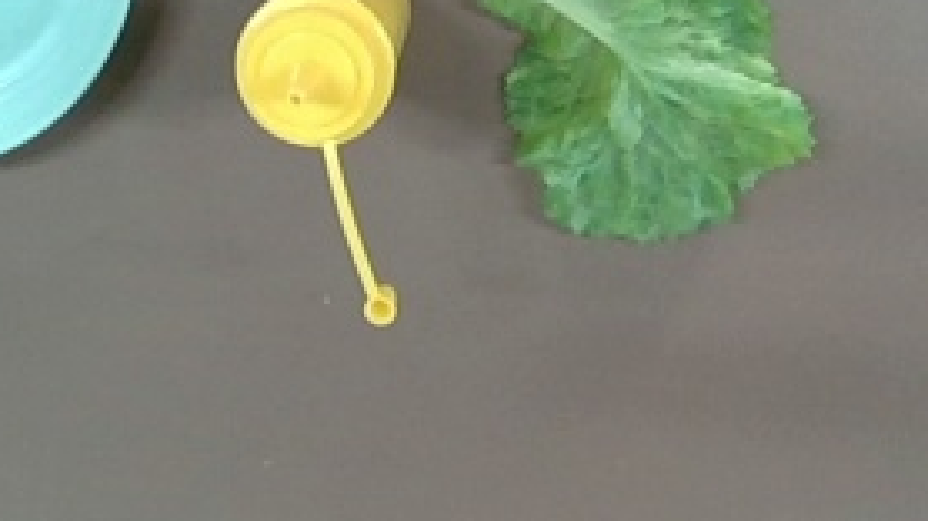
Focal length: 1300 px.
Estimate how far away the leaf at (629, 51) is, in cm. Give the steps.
Physical size: about 10.9 cm
Edges: (505, 102), (759, 0)
Apparent size = sqrt((759 - 505)^2 + (102 - 0)^2) = 274 px
Distance from the camera = focal length * physical size / apparent size = 1300 * 10.9 / 274 = 51.7 cm
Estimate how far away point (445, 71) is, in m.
0.53
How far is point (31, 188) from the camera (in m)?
0.54
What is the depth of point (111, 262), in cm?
55.1
